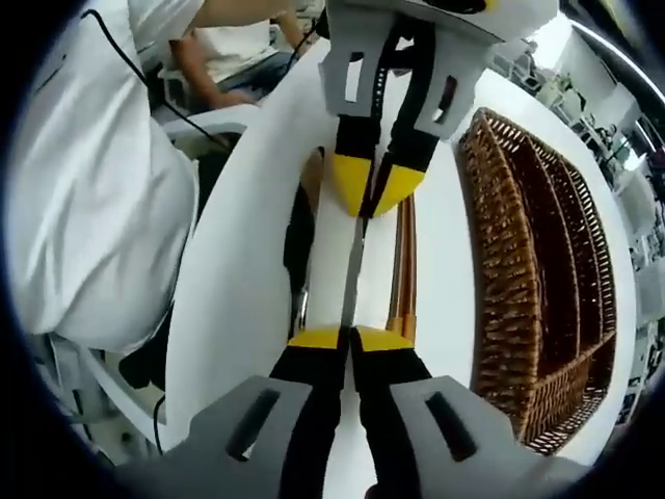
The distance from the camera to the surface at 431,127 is 96 mm.
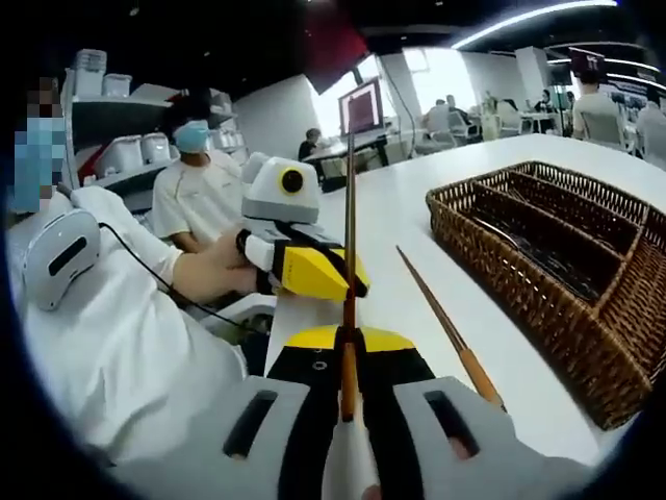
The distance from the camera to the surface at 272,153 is 3267 mm.
